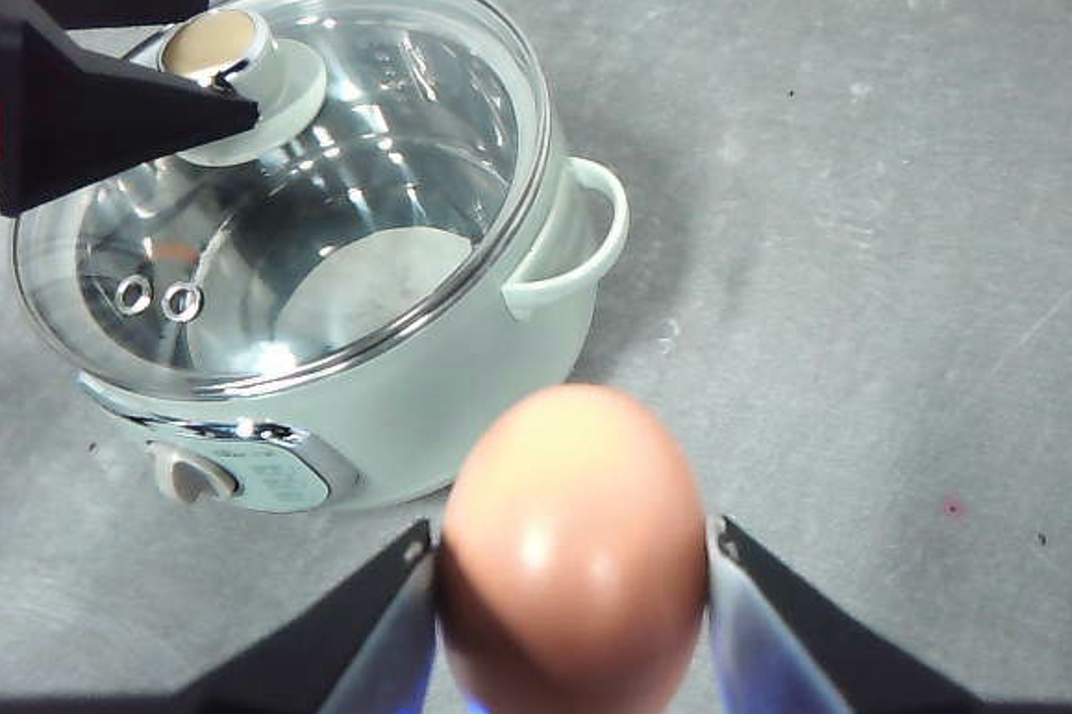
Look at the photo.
Question: The lid — how long is it?
(a) 18.3 inches
(b) 9.2 inches
Answer: b

Question: How much is the width of the lid?
(a) 2.8 inches
(b) 5.7 inches
Answer: b

Question: Distance of the egg at x=573, y=550 relative to the pot at x=306, y=300?
(a) 5.8 inches
(b) 9.6 inches
(c) 15.8 inches
Answer: c

